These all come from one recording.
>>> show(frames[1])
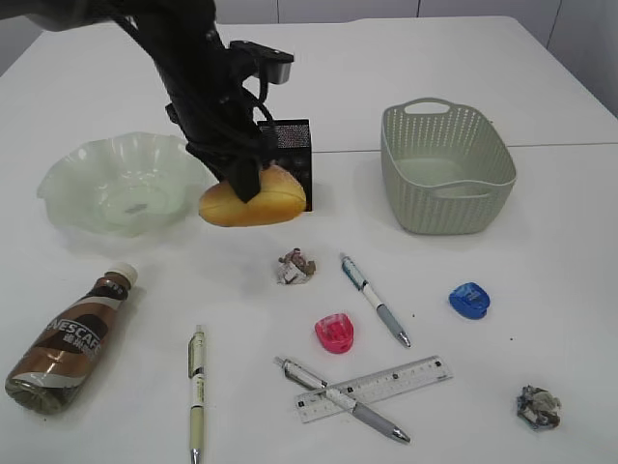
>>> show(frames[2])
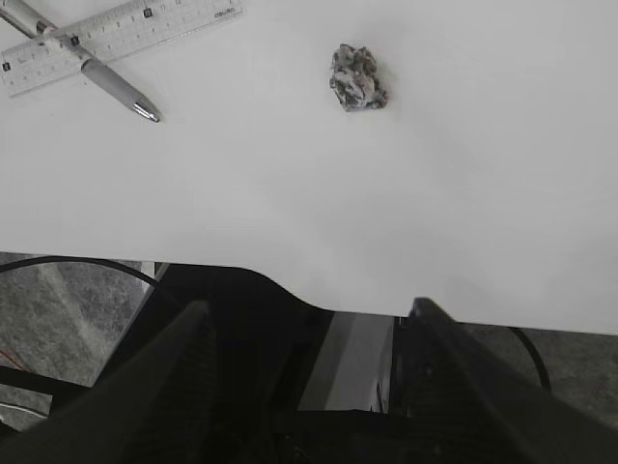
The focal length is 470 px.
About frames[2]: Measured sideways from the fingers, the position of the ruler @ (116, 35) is 11.1 cm to the left.
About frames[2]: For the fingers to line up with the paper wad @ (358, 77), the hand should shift 3.0 cm to the right.
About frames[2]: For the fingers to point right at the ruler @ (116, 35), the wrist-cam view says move up.
